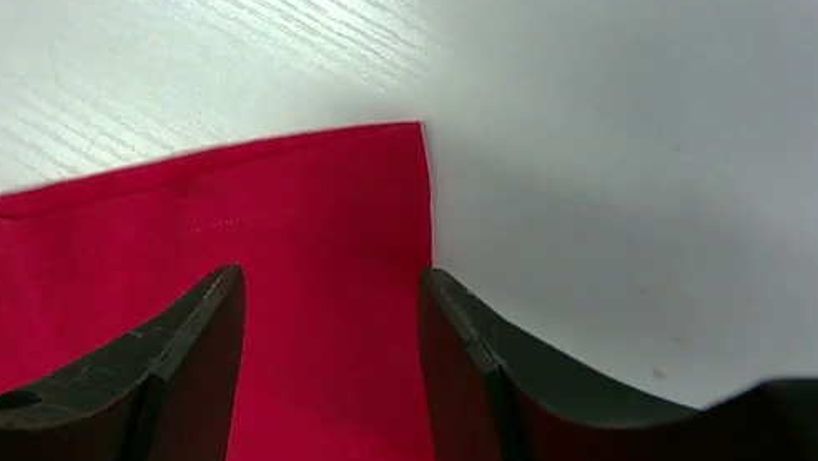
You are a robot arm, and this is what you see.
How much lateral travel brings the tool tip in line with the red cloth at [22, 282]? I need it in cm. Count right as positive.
-9.4
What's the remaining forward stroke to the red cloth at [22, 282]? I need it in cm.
2.7
